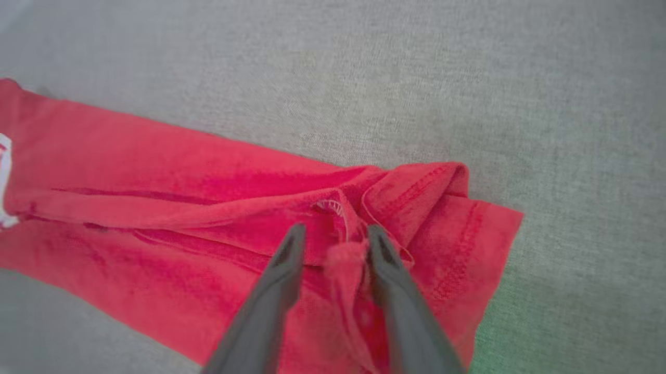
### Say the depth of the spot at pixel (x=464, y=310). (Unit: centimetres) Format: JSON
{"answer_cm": 9.8}

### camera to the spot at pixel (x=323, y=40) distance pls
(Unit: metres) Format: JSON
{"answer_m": 0.173}

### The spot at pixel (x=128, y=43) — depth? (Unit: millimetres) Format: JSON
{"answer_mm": 230}

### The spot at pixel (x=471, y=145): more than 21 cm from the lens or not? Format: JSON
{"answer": false}

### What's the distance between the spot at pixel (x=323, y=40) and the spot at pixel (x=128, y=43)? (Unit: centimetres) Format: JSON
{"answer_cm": 19.5}

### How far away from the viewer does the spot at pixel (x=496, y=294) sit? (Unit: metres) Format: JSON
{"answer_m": 0.114}

